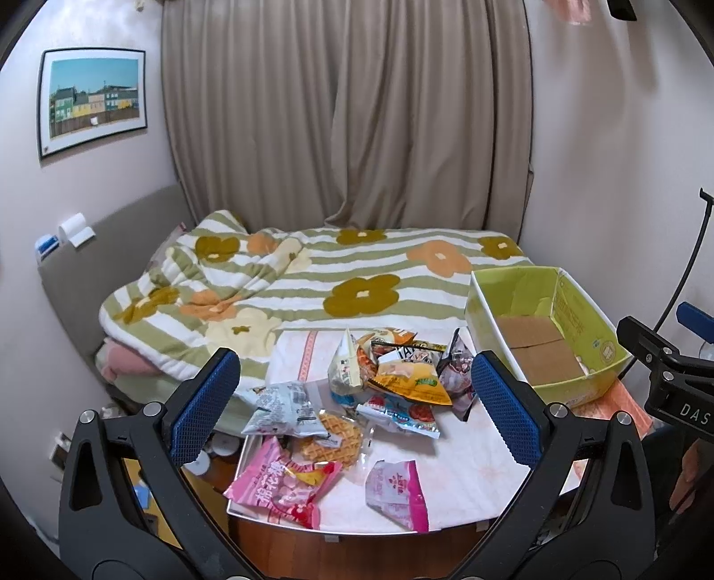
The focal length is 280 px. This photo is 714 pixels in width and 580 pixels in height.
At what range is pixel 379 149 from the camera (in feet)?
4.342

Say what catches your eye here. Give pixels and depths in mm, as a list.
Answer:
- orange chip bag [413,382]: 341 mm
- silver grey packet [285,408]: 338 mm
- pink marshmallow bag [285,486]: 261 mm

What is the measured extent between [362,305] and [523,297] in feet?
1.762

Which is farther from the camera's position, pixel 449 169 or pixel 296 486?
pixel 449 169

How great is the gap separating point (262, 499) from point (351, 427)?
6.75 inches

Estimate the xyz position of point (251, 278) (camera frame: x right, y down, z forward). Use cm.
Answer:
(-43.9, 1.7, 108.3)

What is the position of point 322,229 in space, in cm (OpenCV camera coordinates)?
(-20.5, -25.6, 157.8)

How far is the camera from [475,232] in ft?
4.910

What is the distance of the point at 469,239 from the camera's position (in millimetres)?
1388

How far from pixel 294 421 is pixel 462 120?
1.464m

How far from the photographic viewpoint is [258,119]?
122.7 centimetres

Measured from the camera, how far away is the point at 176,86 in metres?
1.002

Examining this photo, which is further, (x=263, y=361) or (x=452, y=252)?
(x=452, y=252)

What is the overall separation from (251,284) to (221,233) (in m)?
0.433

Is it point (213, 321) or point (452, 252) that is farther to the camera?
point (452, 252)

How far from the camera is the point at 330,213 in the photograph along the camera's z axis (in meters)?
1.555

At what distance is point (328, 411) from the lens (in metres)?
0.390

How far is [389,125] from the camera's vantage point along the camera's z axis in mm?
1240
